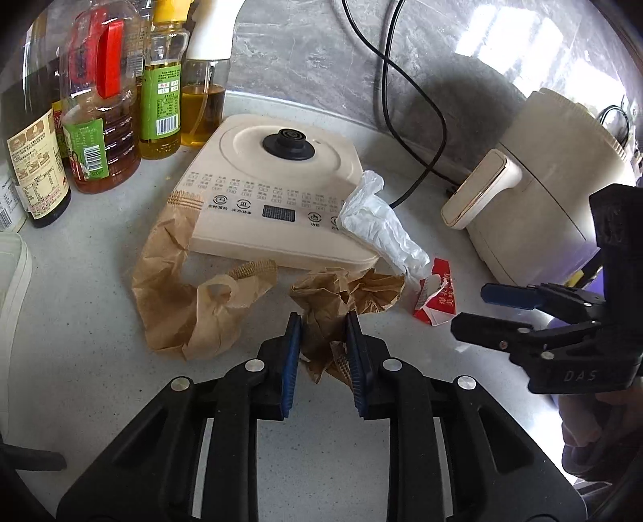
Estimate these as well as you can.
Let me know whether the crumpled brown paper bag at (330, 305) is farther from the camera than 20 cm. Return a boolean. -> false
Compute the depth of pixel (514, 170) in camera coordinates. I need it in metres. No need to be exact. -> 0.19 m
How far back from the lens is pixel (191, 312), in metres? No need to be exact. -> 0.12 m
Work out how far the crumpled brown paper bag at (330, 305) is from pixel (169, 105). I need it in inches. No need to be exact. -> 10 in
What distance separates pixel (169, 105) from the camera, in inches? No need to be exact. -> 7 in
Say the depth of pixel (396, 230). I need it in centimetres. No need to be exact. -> 21 cm
